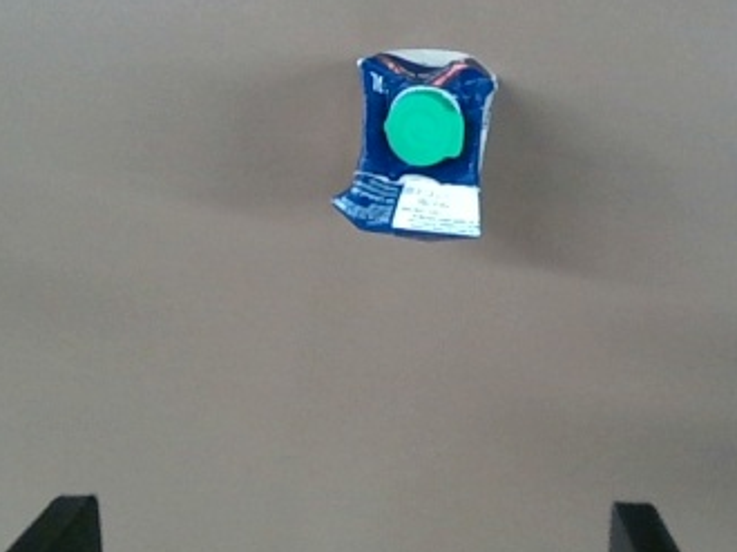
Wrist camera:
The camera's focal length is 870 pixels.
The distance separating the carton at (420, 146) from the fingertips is 223 millimeters.
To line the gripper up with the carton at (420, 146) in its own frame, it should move 13 millimeters right and 62 millimeters up.
